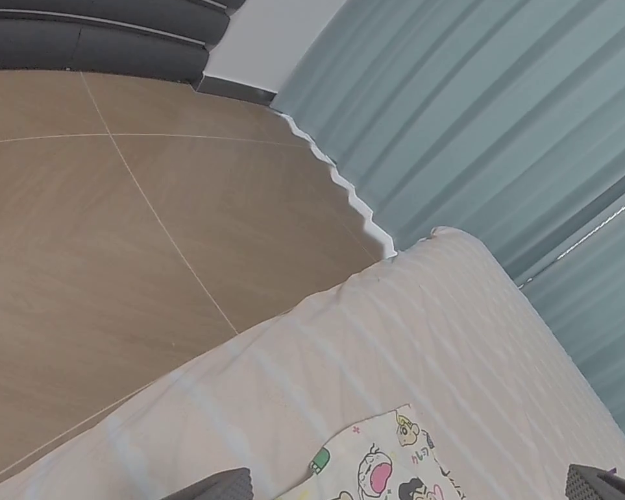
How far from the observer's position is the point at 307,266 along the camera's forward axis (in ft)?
3.85

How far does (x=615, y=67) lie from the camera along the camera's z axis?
3.010 ft

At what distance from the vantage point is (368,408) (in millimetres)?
332

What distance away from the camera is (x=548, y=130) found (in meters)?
1.14

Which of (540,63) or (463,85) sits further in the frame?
(463,85)

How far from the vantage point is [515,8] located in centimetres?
112.3

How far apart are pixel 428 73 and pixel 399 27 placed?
28.0cm

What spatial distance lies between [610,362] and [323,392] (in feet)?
5.02

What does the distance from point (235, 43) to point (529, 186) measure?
4.789 ft

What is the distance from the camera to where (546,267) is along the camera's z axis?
1174mm

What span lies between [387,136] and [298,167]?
17.81 inches

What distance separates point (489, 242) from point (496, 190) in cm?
23.5

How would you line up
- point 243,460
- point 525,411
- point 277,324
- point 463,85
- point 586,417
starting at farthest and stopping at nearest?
1. point 463,85
2. point 586,417
3. point 525,411
4. point 277,324
5. point 243,460

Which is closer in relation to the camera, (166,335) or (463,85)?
(166,335)

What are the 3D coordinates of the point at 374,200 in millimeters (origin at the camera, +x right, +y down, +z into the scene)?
(303, -254, 1699)

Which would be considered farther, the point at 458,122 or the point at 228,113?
the point at 228,113

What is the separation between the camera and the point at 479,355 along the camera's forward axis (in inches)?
21.31

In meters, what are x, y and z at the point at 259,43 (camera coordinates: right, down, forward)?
(-0.295, -0.987, 1.559)

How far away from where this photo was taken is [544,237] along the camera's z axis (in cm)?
118.5

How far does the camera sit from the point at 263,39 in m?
1.55

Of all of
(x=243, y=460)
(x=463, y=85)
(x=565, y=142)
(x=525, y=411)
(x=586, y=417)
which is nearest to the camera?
(x=243, y=460)

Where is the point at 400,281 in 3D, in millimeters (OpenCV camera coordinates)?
(151, 54, 573)

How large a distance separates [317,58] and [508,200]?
1218 millimetres
